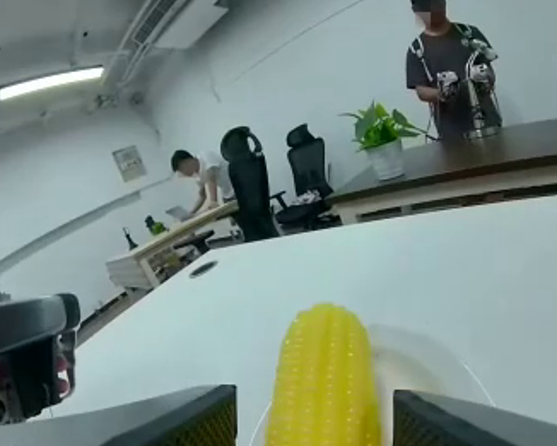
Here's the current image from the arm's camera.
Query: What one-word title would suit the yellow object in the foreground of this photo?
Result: Corn
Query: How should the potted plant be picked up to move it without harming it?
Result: Hold it by its white pot and keep it upright, rather than pulling on the leaves.
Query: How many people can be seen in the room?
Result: Two people
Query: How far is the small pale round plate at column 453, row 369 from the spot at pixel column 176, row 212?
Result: ~2.766 m
